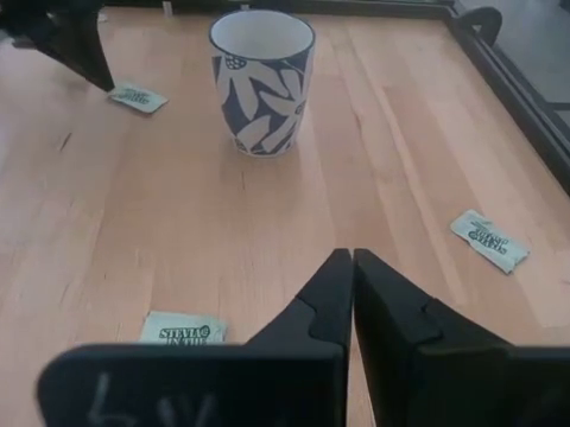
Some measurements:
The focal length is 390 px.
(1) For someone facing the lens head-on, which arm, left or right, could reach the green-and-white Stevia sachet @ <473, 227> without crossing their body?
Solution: left
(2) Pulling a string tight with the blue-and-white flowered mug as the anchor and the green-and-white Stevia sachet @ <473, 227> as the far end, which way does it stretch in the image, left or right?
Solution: right
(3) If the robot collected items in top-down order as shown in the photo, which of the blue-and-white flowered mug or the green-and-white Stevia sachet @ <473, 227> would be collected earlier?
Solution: the blue-and-white flowered mug
